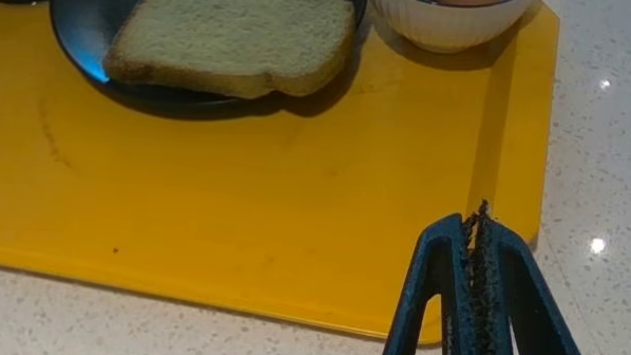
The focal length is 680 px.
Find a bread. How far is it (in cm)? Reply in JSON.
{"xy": [237, 32], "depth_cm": 40.0}
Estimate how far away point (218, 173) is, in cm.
38.7
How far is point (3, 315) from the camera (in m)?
0.34
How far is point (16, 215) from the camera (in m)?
0.37
